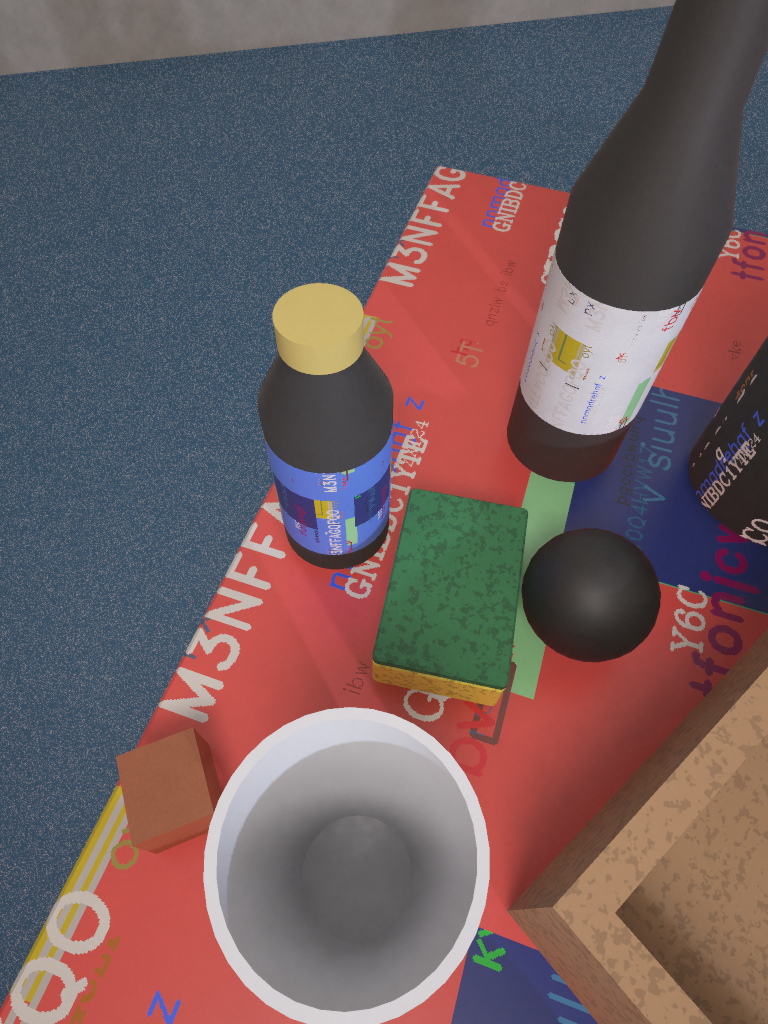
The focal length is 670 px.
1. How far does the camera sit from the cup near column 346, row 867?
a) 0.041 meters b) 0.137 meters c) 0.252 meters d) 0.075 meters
c
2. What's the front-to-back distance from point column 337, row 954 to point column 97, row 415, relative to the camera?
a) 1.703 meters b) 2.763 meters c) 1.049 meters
c
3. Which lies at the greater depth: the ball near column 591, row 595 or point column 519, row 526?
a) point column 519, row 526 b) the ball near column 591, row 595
a
